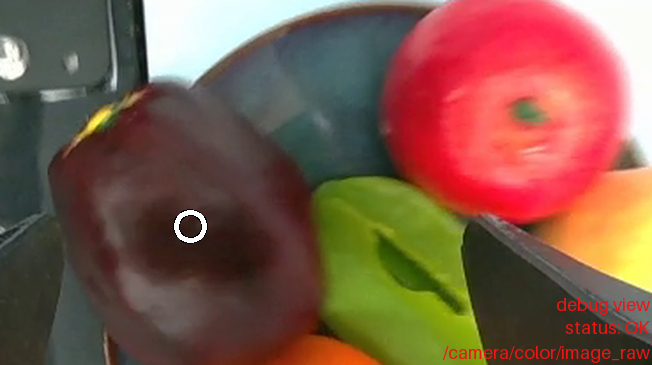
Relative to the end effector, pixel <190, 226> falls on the left.
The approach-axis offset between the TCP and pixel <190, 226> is 1.5 centimetres.
